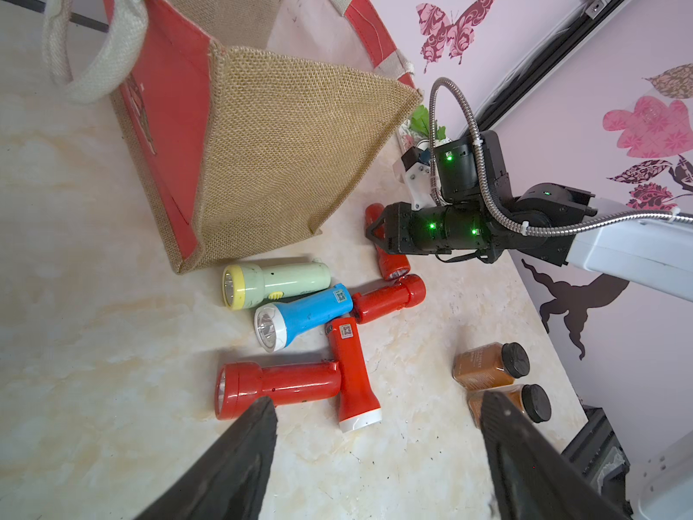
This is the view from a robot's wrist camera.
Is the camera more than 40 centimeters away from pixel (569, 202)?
No.
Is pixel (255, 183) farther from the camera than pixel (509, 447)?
Yes.
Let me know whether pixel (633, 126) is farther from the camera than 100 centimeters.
No.
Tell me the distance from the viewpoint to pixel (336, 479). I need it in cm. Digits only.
31.9
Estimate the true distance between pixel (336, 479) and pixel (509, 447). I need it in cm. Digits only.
29.6
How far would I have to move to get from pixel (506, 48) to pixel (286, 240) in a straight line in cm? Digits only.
70.9
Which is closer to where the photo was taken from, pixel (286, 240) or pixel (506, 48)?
pixel (286, 240)
